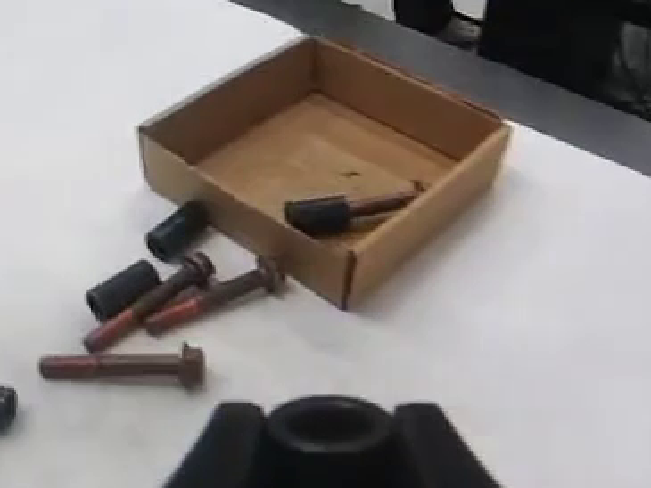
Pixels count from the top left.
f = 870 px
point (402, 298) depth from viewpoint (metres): 0.45
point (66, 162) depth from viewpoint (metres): 0.52
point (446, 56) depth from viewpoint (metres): 0.64
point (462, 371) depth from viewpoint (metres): 0.42
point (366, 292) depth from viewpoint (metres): 0.45
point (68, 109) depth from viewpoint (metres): 0.56
